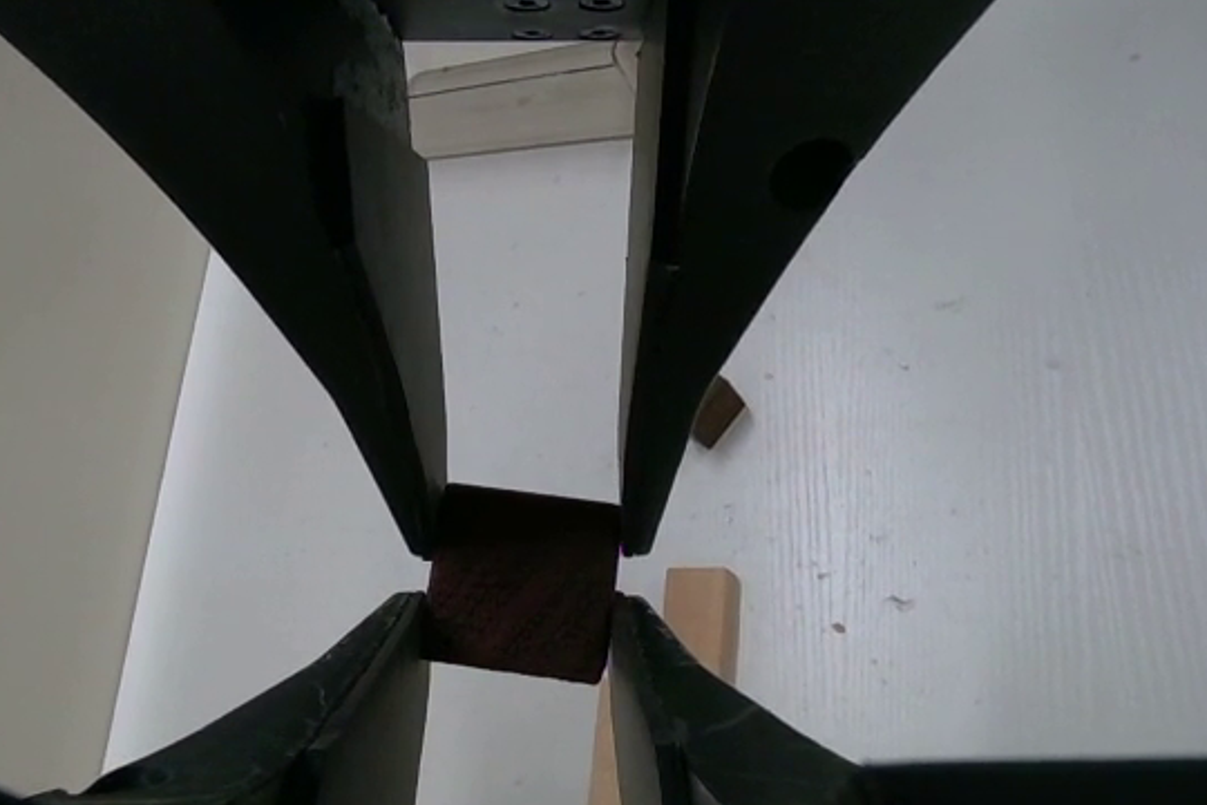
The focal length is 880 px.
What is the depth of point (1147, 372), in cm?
34.9
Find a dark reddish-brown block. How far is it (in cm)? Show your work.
Pixel: (521, 586)
Edge pixels: (432, 571), (614, 595)
Apparent size = √((614 − 432)² + (595 − 571)²) = 184 px
Actual size ≈ 2.9 cm
Depth = focal length × actual size ÷ apparent size = 880 × 2.9 ÷ 184 = 13.9 cm
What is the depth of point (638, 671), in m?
0.11
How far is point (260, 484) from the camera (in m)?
0.59
